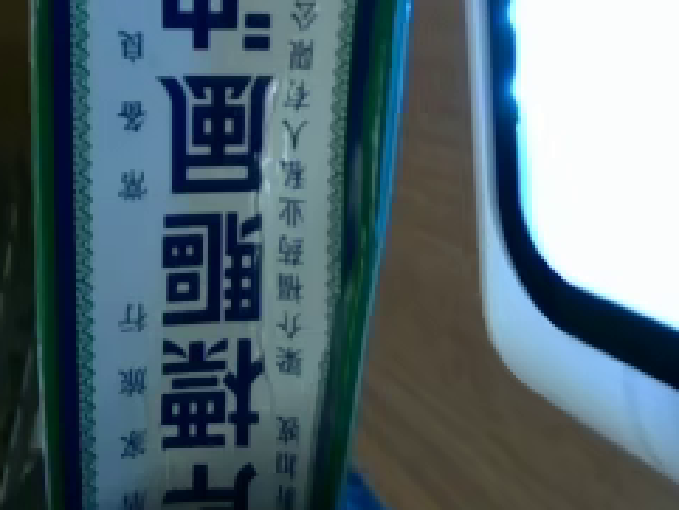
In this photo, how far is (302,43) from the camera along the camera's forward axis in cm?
7.1

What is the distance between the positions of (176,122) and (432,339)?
200 mm

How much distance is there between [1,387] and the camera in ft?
1.67

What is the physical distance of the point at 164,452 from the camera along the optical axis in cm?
7.8

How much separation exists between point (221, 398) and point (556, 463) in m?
0.15

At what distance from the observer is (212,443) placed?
7.9 centimetres

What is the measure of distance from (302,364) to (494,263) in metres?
0.17

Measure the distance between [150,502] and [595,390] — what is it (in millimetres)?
143

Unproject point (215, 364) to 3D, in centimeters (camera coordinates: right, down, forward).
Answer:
(-1.1, 0.9, 7.7)

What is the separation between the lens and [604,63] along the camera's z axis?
214 millimetres

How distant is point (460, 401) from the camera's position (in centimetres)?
24.8

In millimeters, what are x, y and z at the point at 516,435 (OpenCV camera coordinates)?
(40, 41, 226)

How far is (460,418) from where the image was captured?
0.25 m

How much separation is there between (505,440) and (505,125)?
3.15 inches

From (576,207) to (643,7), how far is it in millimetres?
46

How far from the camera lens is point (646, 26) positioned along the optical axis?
20.3 centimetres

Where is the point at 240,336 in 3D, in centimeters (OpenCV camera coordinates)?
(-0.8, 0.7, 7.7)

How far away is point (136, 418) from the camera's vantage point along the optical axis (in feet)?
0.25
